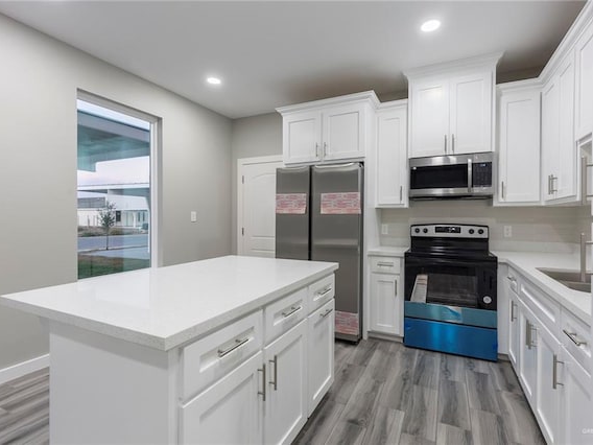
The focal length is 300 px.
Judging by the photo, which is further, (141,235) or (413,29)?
(141,235)

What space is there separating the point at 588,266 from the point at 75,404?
10.4ft

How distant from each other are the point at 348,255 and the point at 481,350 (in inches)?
55.4

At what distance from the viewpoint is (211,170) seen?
4.20 meters

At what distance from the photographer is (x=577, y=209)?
2.61 metres

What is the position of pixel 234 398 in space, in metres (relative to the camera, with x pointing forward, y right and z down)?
(1.10, -0.23, 0.65)

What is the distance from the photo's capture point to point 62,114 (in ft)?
8.59

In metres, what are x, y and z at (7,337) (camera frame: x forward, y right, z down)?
(2.34, -2.17, 0.87)

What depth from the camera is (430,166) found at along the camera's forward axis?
2858mm

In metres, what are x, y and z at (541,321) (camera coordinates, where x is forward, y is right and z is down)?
(1.58, 1.35, 0.54)

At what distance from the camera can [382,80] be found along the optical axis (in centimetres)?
318

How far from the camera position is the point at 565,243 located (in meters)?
2.66

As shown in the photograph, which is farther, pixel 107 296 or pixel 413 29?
pixel 413 29

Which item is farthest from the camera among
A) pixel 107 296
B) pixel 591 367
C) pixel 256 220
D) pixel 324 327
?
pixel 256 220

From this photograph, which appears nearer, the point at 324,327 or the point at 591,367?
the point at 591,367

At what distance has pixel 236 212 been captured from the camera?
456 cm

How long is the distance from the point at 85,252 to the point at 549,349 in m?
3.59

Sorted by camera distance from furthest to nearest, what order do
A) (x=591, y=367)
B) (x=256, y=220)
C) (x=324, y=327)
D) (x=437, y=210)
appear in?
(x=256, y=220)
(x=437, y=210)
(x=324, y=327)
(x=591, y=367)

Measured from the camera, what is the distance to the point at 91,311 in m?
1.02

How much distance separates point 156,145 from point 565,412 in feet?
13.1

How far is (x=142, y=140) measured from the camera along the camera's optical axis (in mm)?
3464

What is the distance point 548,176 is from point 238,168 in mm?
3648

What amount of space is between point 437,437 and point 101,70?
394cm
